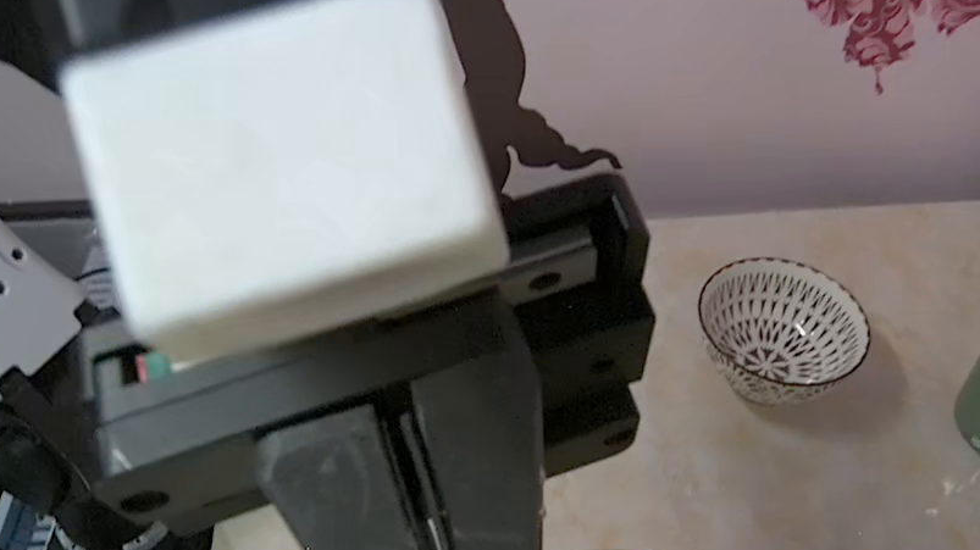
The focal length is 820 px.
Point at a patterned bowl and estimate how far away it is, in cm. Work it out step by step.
Position in the image: (782, 318)
Edge pixels: (740, 260), (825, 391)
Size in pixels = sqrt((825 - 740)^2 + (391 - 260)^2) = 156 px
Actual size: about 10.5 cm
Distance = focal length * actual size / size in pixels = 820 * 10.5 / 156 = 55.2 cm
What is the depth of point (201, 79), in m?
0.061
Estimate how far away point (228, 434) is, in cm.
12.6
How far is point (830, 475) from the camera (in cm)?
54.6
